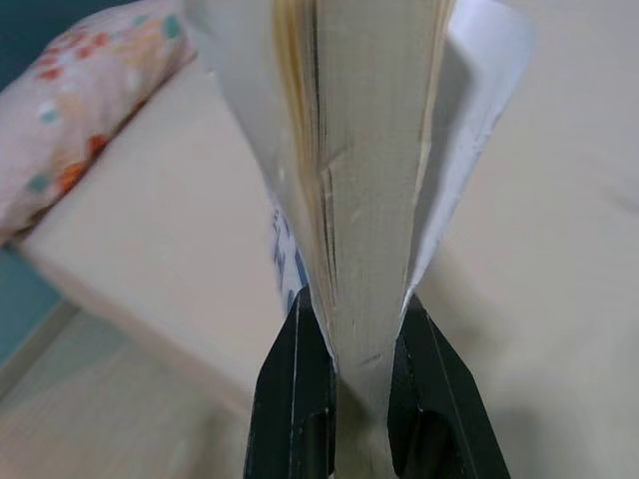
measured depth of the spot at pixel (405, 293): 0.069 metres
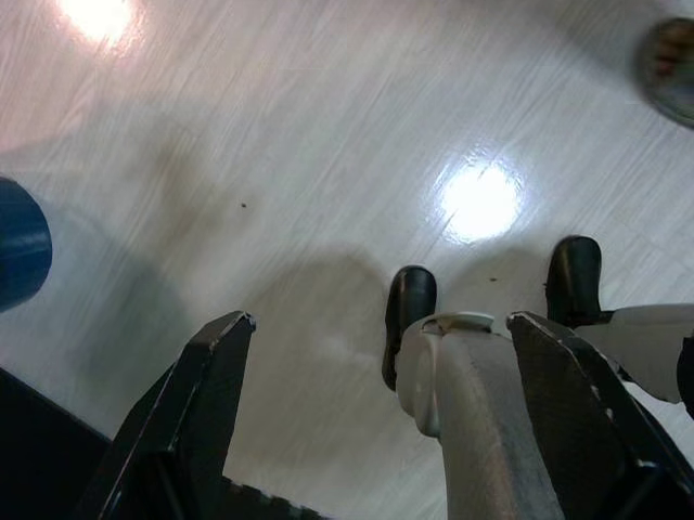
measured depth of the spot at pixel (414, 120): 0.631 metres
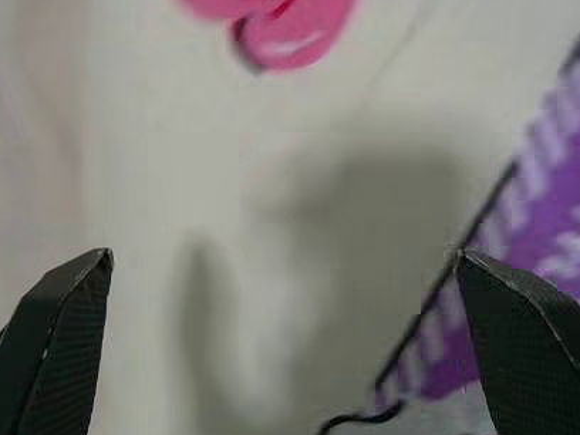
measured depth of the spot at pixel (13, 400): 0.069 metres
